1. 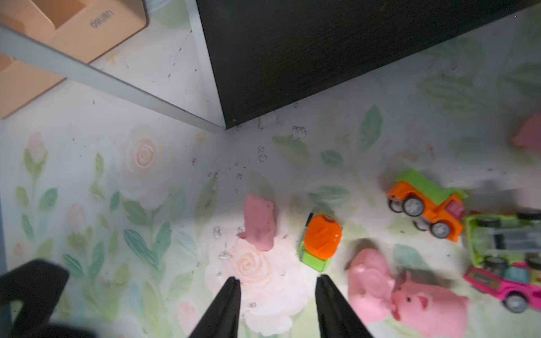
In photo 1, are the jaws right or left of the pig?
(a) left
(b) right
a

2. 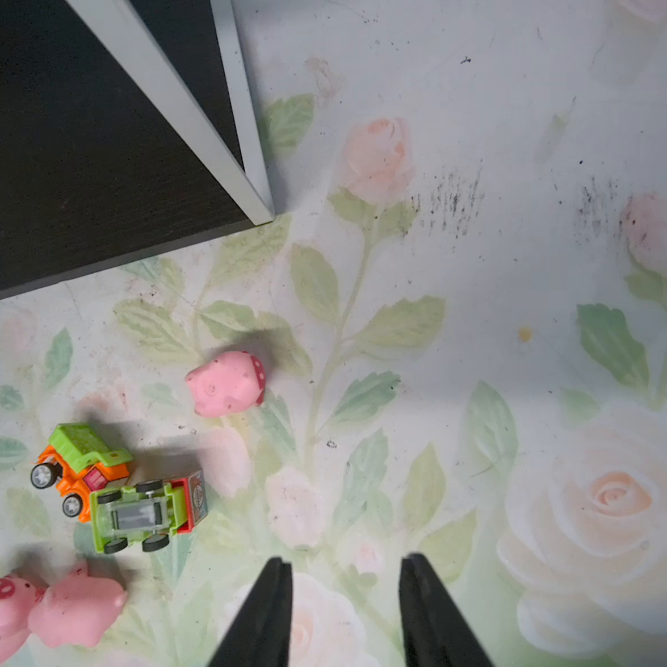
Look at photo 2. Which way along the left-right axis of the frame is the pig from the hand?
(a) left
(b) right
a

